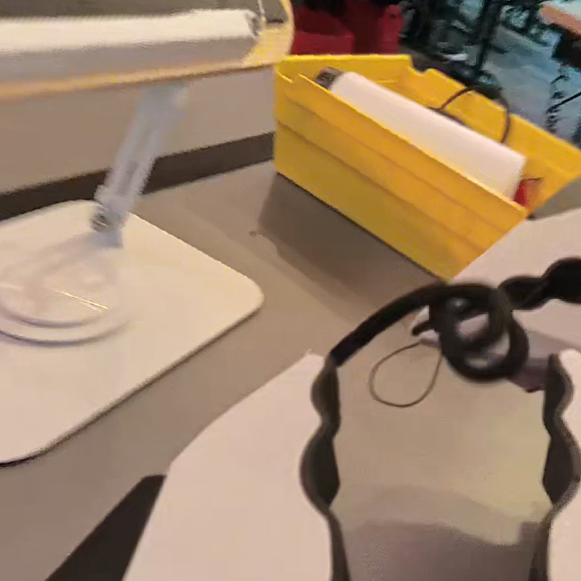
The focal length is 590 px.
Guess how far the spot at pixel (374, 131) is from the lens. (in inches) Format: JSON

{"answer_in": 20.8}

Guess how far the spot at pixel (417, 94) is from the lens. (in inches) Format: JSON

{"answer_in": 28.3}

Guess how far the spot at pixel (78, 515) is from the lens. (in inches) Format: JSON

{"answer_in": 11.8}

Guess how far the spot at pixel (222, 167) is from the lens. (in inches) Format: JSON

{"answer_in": 24.9}

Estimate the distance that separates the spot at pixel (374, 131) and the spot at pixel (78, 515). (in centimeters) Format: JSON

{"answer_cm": 37.5}

